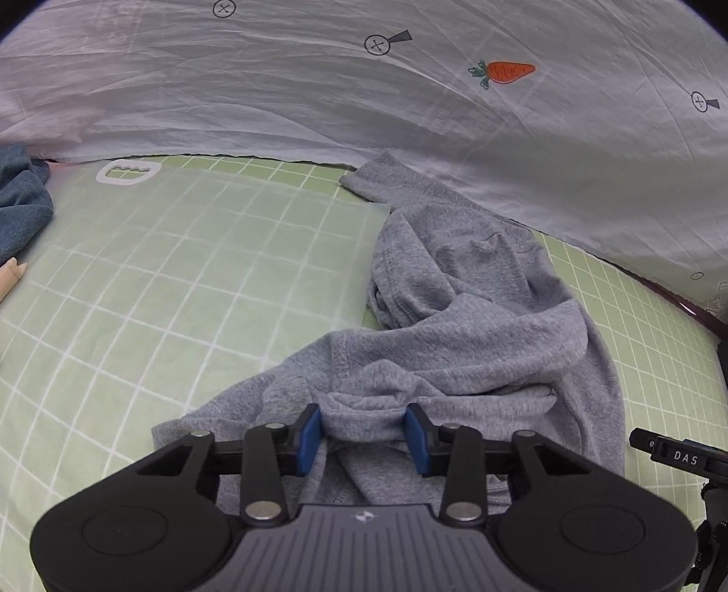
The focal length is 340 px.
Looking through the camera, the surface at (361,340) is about 17.5 centimetres away.
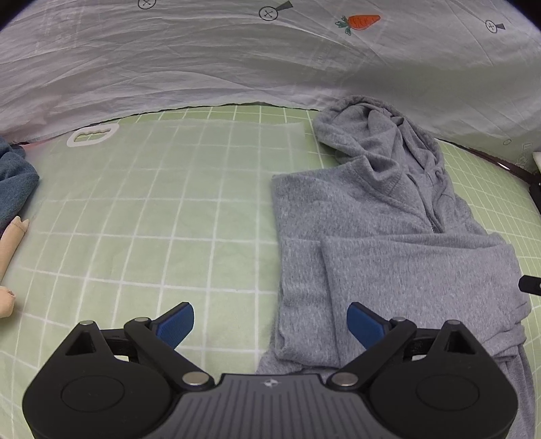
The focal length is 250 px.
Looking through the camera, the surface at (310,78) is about 35.0 centimetres away.
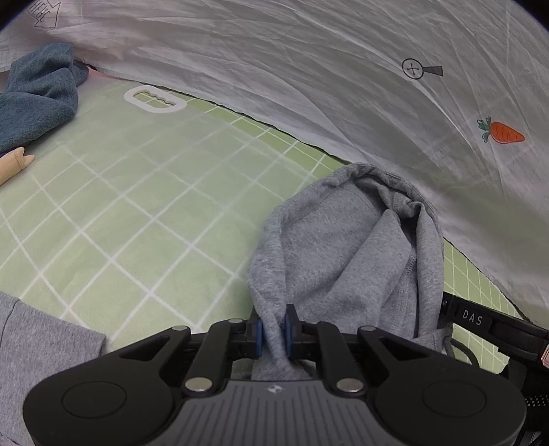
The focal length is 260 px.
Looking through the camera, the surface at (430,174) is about 29.3 centimetres away.
